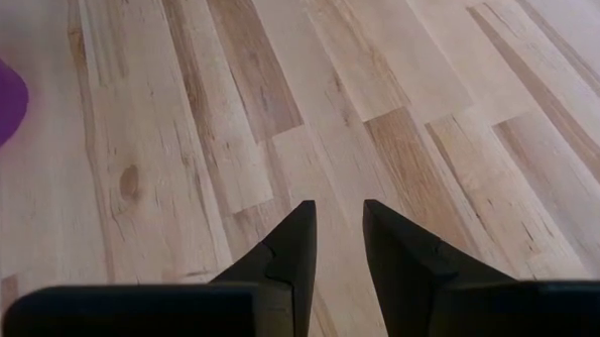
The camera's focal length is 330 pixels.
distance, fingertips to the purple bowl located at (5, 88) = 35 cm
